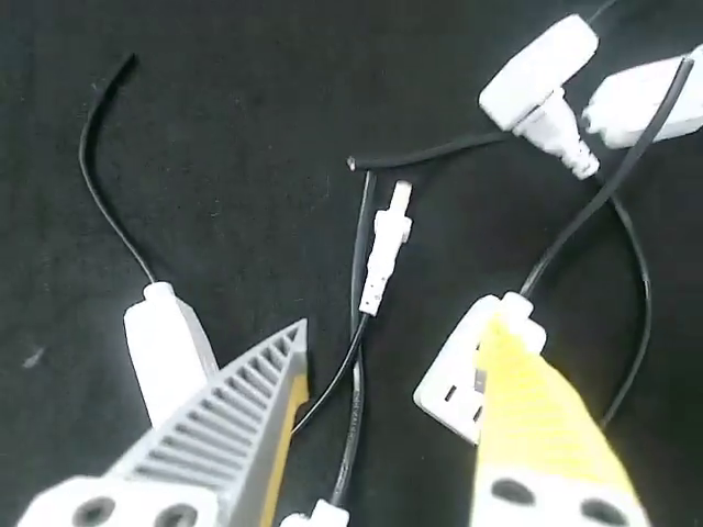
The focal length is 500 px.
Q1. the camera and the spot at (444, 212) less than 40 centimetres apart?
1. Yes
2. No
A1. 1

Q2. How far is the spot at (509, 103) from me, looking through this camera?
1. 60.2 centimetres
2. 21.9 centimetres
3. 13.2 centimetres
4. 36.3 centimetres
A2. 2

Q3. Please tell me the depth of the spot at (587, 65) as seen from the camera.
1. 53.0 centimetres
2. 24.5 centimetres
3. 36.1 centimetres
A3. 2

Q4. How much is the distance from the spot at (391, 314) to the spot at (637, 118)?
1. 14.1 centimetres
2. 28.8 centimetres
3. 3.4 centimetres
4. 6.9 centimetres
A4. 1

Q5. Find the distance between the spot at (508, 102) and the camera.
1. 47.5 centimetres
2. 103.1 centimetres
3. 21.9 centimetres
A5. 3

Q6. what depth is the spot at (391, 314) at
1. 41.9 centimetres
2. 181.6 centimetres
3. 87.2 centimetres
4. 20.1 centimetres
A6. 4

